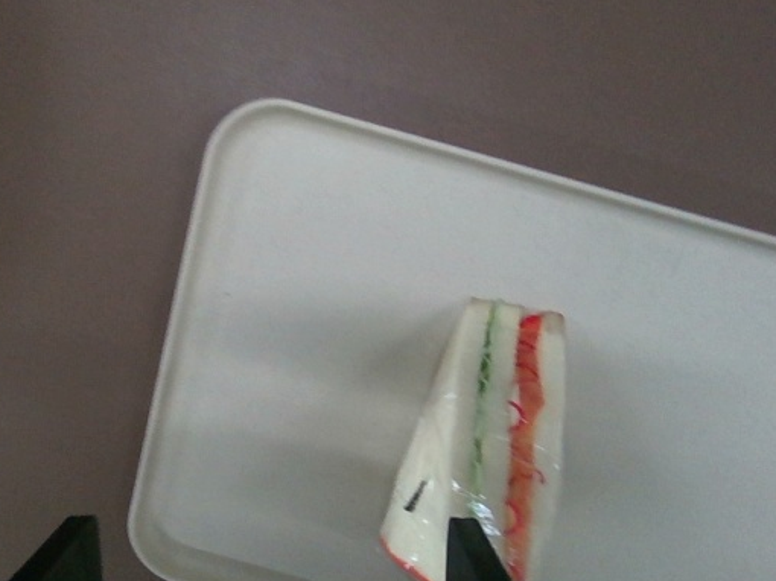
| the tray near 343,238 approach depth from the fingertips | 5.6 inches |
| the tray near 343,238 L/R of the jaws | Right |
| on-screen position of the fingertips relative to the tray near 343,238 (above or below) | Below |
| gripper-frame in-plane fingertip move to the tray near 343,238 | 0.9 inches right, then 3.1 inches up |
